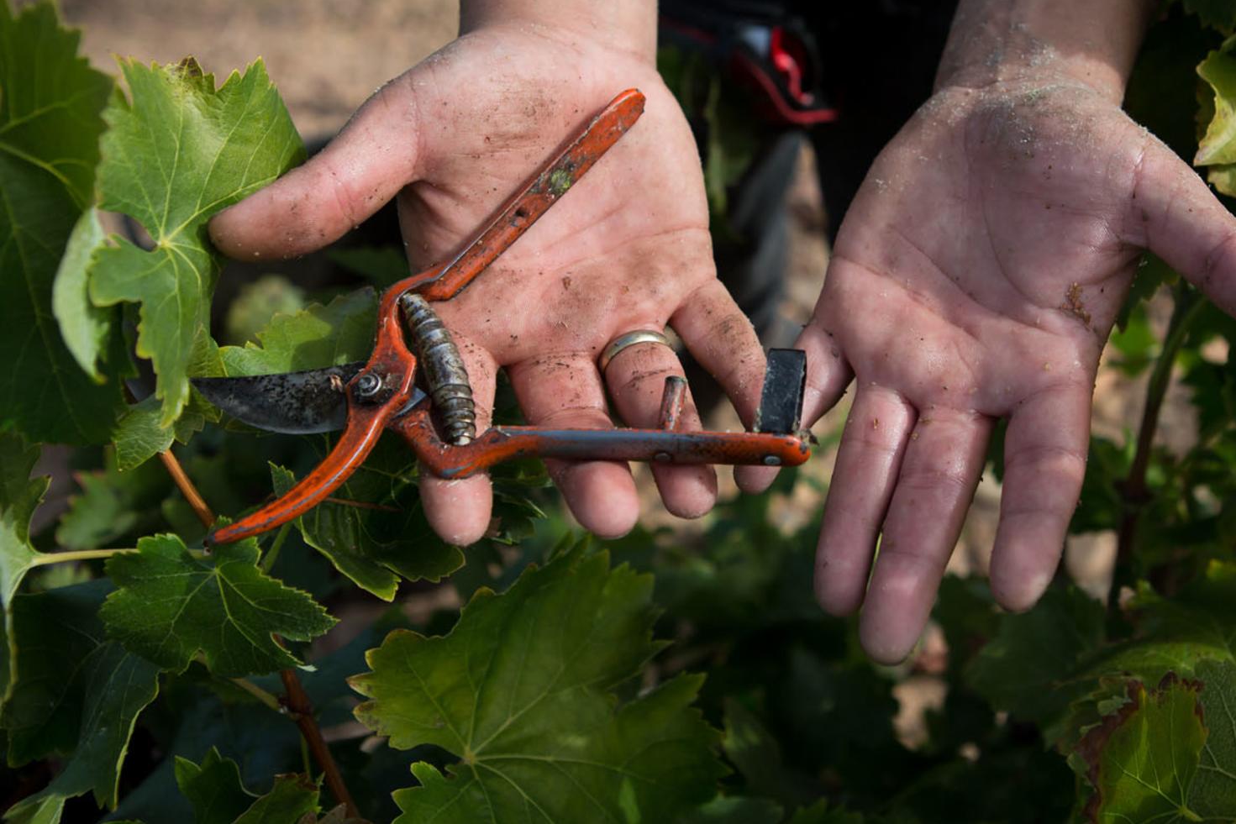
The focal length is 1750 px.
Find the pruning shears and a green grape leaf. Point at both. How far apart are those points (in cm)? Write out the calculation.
Pruning shears: at (445, 378), depth ≈ 57.0 cm
Green grape leaf: at (181, 195), depth ≈ 53.6 cm
Difference across the image ≈ 9.3 cm
Depth difference = 57.0 - 53.6 = 3.4 cm
Total distance = √(difference across the image² + depth difference²) = √(9.3² + 3.4²) = 9.9 cm
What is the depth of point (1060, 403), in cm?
58.7
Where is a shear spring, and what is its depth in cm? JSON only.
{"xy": [440, 370], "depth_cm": 57.1}
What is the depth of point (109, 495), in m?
0.736
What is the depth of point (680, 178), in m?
0.679
